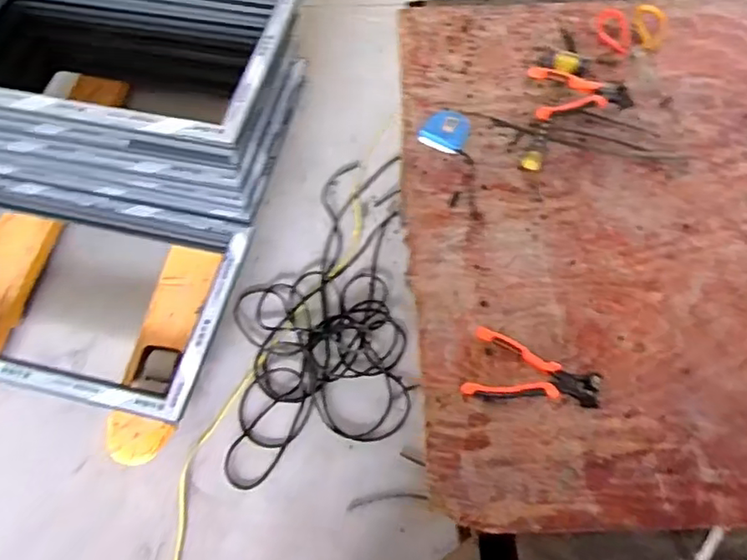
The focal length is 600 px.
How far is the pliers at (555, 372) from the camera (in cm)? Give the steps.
Edges: (461, 384), (599, 404)
Actual span across the view ~ 18.1 cm
Span in pixels = sqrt((599 - 461)**2 + (404 - 384)**2) = 139 px
Depth = focal length * actual span / span in pixels = 600 * 18.1 / 139 = 78.1 cm
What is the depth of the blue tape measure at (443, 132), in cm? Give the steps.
Edges: (424, 122), (467, 140)
Actual span across the view ~ 7.6 cm
Span in pixels = sqrt((467 - 424)**2 + (140 - 122)**2) = 47 px
Depth = focal length * actual span / span in pixels = 600 * 7.6 / 47 = 97.0 cm
